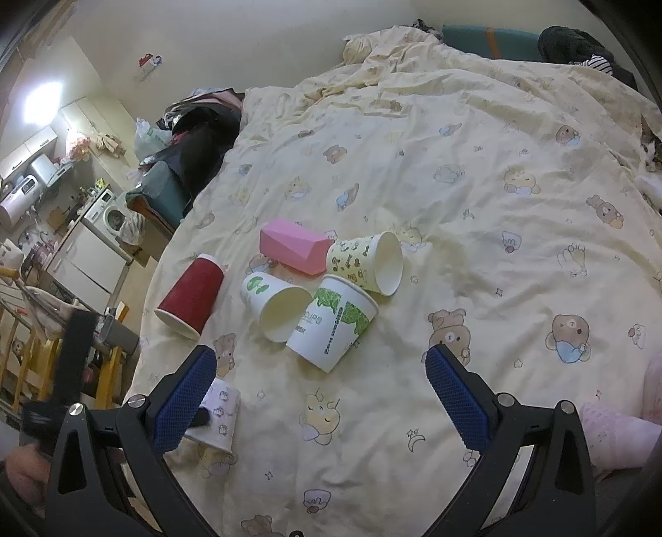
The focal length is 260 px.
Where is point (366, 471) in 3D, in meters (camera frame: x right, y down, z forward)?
(0.040, 0.171, 0.170)

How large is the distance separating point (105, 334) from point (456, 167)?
5.854ft

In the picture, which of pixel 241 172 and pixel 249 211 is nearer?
pixel 249 211

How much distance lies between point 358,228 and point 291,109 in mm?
878

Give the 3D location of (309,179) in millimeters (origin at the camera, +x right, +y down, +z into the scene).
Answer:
(-22, -192, 486)

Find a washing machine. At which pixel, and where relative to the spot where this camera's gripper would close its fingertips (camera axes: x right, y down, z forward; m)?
(109,215), offset (-2.306, -0.689, 1.891)

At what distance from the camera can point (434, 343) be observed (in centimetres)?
22.5

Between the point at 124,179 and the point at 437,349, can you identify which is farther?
the point at 124,179

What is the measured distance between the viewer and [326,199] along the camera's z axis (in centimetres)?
42.5

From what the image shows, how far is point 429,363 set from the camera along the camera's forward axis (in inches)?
4.20

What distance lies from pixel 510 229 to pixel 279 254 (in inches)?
12.03

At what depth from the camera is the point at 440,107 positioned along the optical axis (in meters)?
0.458

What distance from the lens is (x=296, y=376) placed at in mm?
257

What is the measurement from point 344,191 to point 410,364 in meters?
0.302

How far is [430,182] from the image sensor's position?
0.339 metres

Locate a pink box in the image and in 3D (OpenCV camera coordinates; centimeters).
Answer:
[293, 245], at (-3.4, -3.7, 32.4)

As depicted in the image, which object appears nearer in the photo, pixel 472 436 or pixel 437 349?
pixel 472 436

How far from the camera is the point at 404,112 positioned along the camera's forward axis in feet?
1.687

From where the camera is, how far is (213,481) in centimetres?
19.3

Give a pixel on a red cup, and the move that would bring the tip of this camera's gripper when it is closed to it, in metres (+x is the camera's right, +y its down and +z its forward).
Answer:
(192,295), offset (-0.194, -0.006, 0.220)

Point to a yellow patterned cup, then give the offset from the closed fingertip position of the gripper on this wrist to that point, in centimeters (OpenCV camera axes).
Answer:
(370,262), offset (4.8, -4.8, 11.9)
